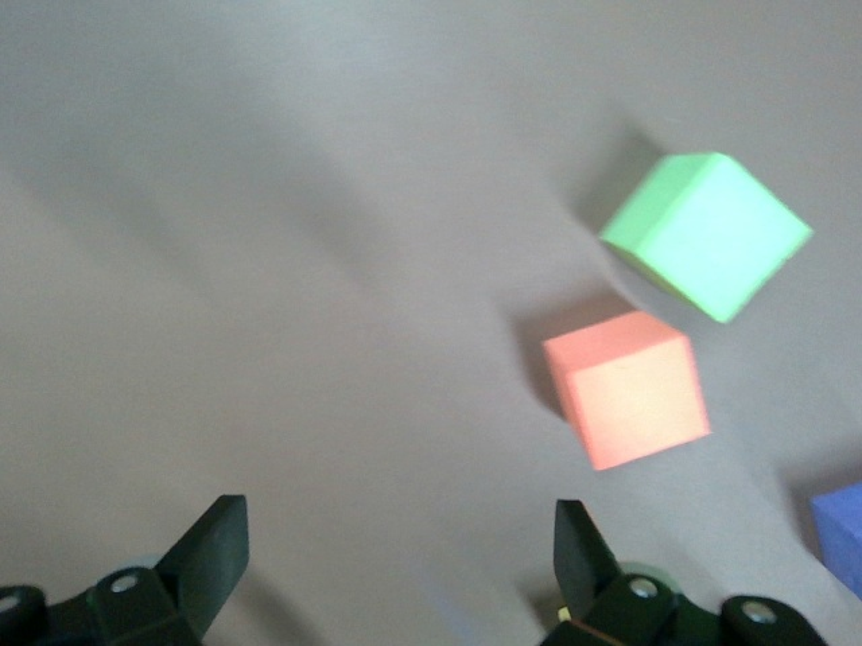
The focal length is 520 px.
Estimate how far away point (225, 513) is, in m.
0.137
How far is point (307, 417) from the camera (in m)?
0.331
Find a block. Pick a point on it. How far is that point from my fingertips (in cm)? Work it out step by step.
Where the fingertips would meet: pixel (402, 526), depth ~ 16.4 cm
Block: pixel (702, 228), depth ~ 25.0 cm
Forward = object depth - fingertip depth = 25.0 - 16.4 = 8.6 cm
Right of the fingertips ~ 13.9 cm
Down from the fingertips ~ -11.1 cm
Straight-line distance = sqrt(forward**2 + right**2 + down**2) = sqrt(8.6**2 + 13.9**2 + (-11.1)**2) = 19.8 cm
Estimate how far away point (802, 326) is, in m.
0.326
